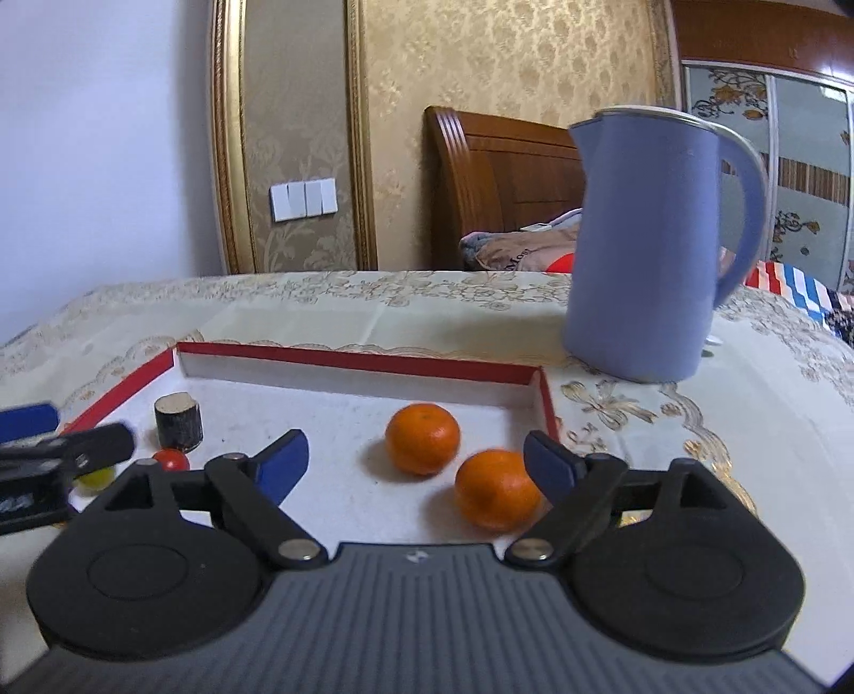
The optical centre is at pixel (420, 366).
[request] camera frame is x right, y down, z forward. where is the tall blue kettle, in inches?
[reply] (7.4, -1.6, 11.1)
